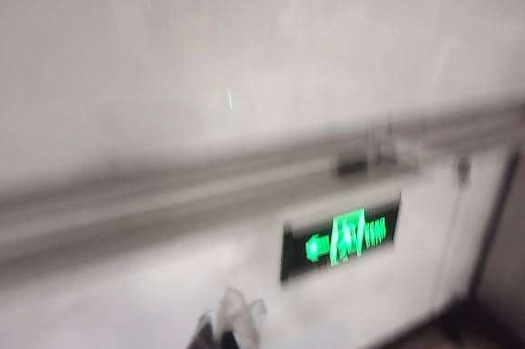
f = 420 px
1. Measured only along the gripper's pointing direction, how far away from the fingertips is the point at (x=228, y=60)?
29.2 cm
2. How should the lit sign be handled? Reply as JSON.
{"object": "lit sign", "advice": "Leave it in place, avoid bumping it and keep it unobstructed."}
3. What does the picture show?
A blurry, tilted view of a pale wall with a long horizontal ledge and a dark sign glowing green.
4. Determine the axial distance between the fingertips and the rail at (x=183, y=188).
26.7 cm
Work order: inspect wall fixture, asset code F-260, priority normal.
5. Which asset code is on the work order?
The asset code on the work order is F-260.
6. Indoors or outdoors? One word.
Indoors
